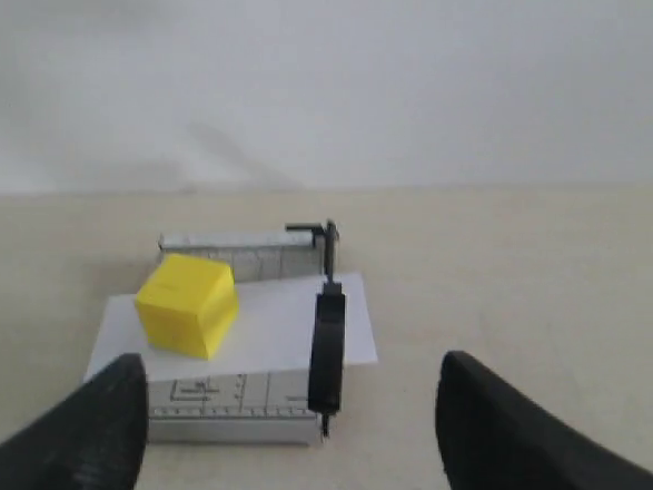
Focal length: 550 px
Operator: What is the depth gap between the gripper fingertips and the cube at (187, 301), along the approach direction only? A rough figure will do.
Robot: 12 in
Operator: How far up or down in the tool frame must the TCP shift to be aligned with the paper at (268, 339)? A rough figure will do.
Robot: down by 7 in
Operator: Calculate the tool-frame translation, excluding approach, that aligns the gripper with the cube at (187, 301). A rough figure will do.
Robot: left by 3 in; down by 5 in
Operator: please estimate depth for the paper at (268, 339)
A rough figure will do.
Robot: 19 in
